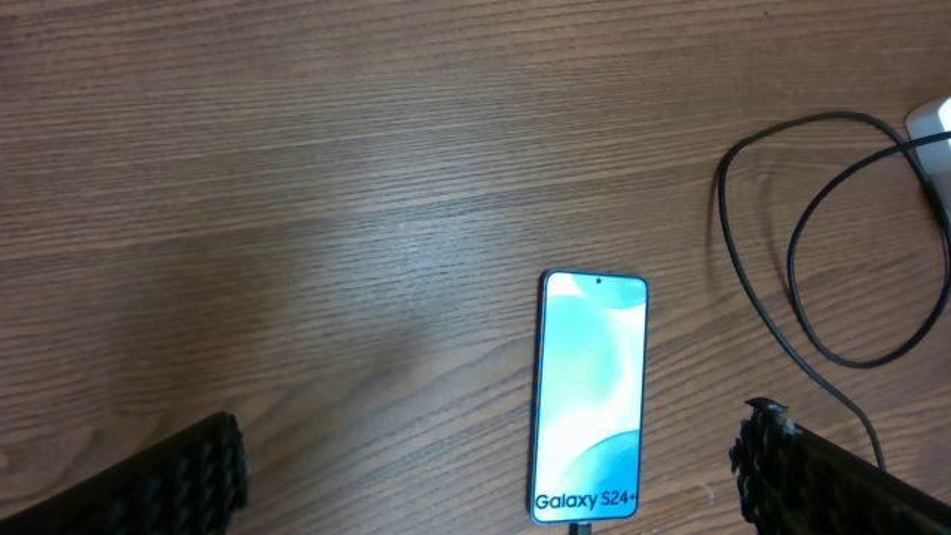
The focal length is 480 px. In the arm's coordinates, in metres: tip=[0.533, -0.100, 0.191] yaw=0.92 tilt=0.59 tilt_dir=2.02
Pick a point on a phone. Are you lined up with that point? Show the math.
Phone: pixel (592, 320)
Going straight down, the gripper lands at: (379, 345)
Gap right in the picture ≈ 0.133 m
Gap up in the picture ≈ 0.014 m
Picture right, in the arm's axes = (cos(yaw), sin(yaw)) = (cos(0.92), sin(0.92)) = (0.606, 0.796)
Picture up, in the arm's axes = (-sin(yaw), cos(yaw)) = (-0.796, 0.606)
Move = gap right × picture right + gap up × picture up = 0.133 × (0.606, 0.796) + 0.014 × (-0.796, 0.606) = (0.069, 0.114) m
New position = tip + move = (0.533, -0.100) + (0.069, 0.114) = (0.602, 0.014) m
Distance to move = √(0.069² + 0.114²) = 0.133 m
Lined up (within 0.02 m)? 0.133 ≥ 0.02, so no
